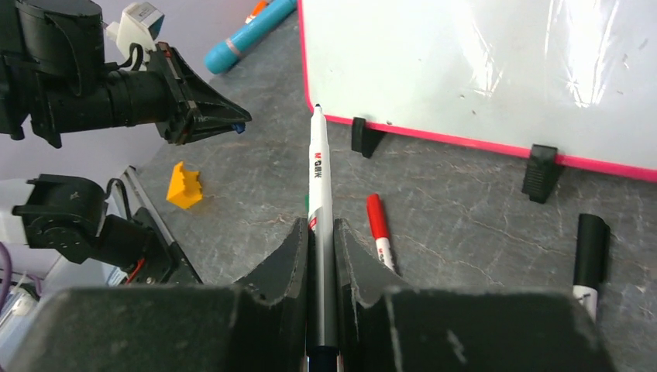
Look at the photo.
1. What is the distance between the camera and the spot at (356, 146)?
12.0in
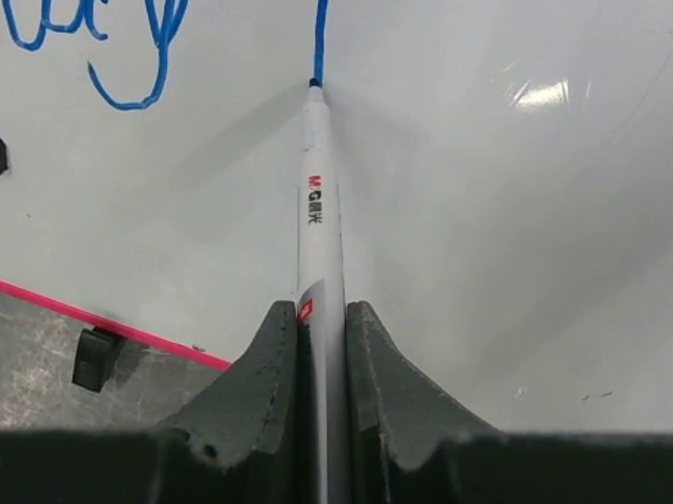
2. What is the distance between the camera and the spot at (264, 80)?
7.4in
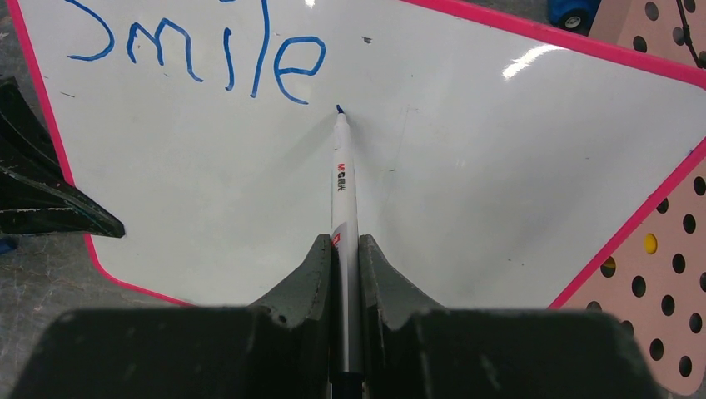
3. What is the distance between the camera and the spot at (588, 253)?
7.8in
